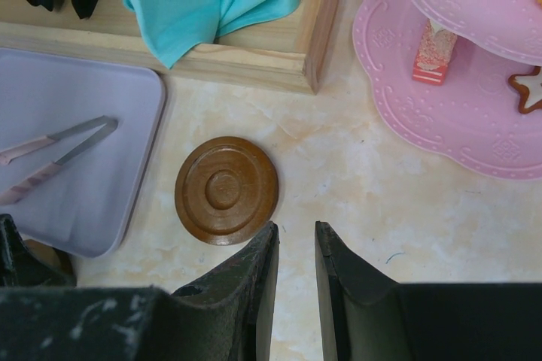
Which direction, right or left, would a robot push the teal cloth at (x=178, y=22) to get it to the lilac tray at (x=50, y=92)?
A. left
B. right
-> A. left
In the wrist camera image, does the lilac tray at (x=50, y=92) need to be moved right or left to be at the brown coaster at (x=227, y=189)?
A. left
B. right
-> B. right
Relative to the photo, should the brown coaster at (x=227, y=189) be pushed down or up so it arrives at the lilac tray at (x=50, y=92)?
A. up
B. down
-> A. up
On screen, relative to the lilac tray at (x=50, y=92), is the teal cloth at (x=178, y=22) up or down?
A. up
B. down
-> A. up
